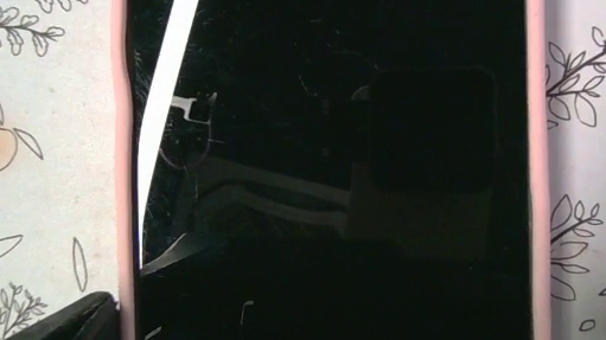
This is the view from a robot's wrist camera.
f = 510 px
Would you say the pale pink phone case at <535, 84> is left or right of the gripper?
Looks like right.
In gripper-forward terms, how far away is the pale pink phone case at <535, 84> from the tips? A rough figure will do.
It's 2 centimeters.
